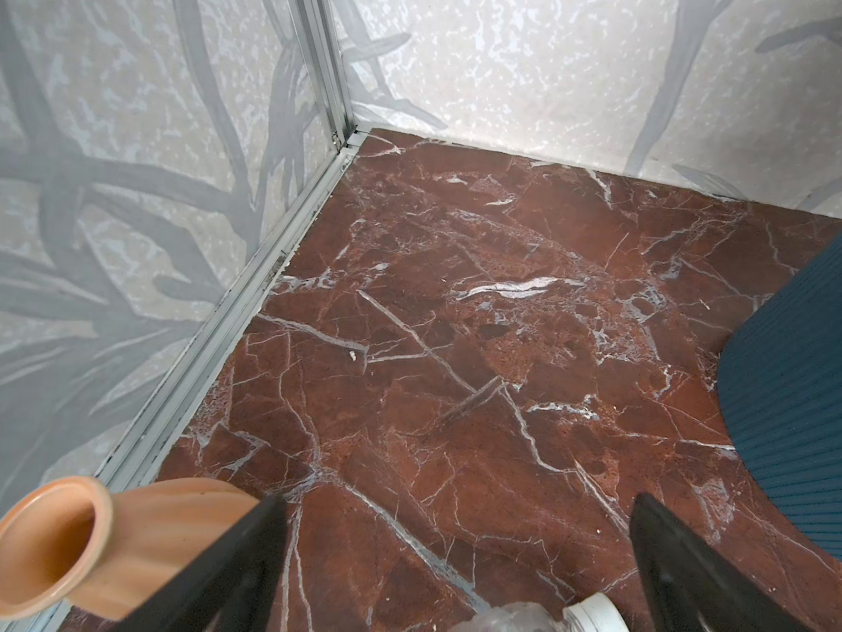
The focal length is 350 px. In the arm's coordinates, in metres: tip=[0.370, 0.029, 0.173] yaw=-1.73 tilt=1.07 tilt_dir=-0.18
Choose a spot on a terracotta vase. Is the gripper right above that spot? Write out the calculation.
Terracotta vase: pixel (90, 548)
Going straight down, the gripper lands at: (445, 552)
Offset right in the picture ~ -0.120 m
Offset up in the picture ~ -0.003 m
Picture right, in the arm's axes = (cos(yaw), sin(yaw)) = (cos(-1.73), sin(-1.73)) = (-0.159, -0.987)
Picture up, in the arm's axes = (-sin(yaw), cos(yaw)) = (0.987, -0.159)
Move = offset right * picture right + offset up * picture up = -0.120 * (-0.159, -0.987) + (-0.003) * (0.987, -0.159) = (0.016, 0.119) m
Goal = tip + move = (0.370, 0.029) + (0.016, 0.119) = (0.386, 0.148) m
Distance to move = sqrt(0.016**2 + 0.119**2) = 0.120 m
Lined up (within 0.02 m)? 0.120 >= 0.02, so no
